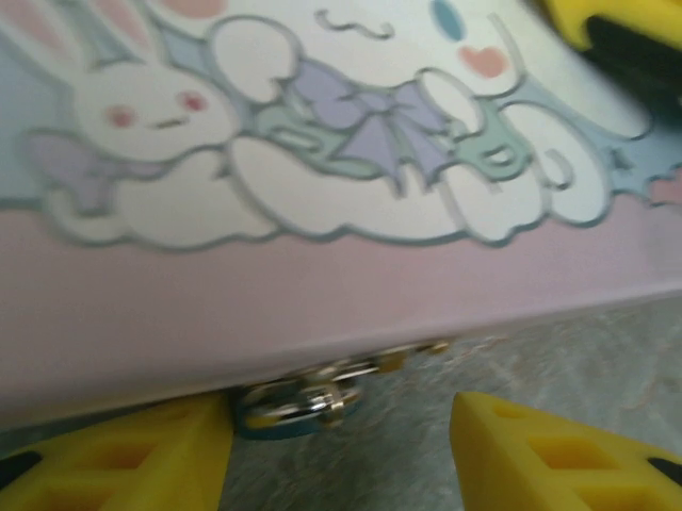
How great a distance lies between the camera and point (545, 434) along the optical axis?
0.071 meters

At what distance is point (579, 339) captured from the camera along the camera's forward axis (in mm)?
159

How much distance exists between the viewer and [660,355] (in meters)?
0.176

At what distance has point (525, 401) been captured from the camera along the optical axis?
13.7 centimetres

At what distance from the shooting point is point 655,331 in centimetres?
18.1

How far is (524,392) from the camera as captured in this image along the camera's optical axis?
13.8 cm

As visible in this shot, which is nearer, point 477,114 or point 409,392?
point 477,114

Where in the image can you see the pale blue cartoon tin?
(352, 181)

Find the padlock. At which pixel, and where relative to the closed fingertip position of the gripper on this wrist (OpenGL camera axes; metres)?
(296, 404), offset (-0.009, 0.005, 0.009)

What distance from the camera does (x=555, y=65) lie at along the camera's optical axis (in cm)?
7.0

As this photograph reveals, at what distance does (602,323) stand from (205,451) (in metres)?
0.161

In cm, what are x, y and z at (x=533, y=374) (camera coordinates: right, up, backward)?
(6.8, -4.0, -14.3)

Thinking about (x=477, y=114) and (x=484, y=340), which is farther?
(x=484, y=340)

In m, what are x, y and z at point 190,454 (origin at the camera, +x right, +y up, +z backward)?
(-0.025, -0.033, -0.070)

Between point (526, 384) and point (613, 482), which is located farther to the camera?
point (526, 384)

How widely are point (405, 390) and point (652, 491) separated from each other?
6.9cm

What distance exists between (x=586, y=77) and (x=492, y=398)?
6.3cm

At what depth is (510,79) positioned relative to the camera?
0.064 meters

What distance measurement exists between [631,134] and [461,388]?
86mm
